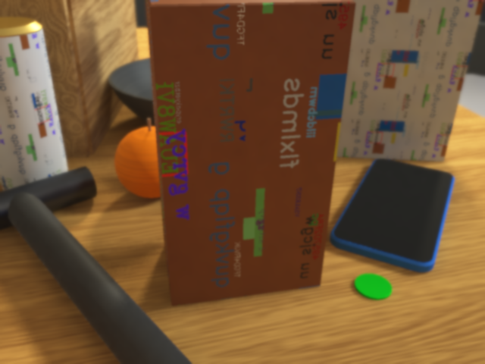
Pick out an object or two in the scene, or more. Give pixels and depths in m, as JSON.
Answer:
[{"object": "coin", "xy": [373, 287], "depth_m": 0.300}, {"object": "box", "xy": [246, 139], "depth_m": 0.241}]

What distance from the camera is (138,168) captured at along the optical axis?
0.360m

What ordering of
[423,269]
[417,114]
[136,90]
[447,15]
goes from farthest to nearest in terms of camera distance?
[136,90], [417,114], [447,15], [423,269]

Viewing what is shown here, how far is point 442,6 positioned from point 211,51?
0.266 m

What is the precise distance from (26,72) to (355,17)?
26.4 centimetres

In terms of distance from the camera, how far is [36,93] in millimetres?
353

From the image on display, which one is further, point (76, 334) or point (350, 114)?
point (350, 114)

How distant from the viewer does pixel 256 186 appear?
0.256 m

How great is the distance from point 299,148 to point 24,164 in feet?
0.761

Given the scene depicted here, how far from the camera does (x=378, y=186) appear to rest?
1.312ft

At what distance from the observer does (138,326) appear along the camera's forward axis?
0.237m

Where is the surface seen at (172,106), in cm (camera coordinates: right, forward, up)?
(-3.3, 22.4, 3.5)

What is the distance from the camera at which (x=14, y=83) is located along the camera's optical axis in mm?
340

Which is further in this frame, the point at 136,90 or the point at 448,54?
the point at 136,90

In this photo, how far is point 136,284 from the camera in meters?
0.301

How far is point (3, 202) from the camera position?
1.110 ft

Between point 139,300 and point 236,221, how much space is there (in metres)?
0.081

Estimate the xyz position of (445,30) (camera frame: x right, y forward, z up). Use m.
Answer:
(0.171, 0.402, 0.127)
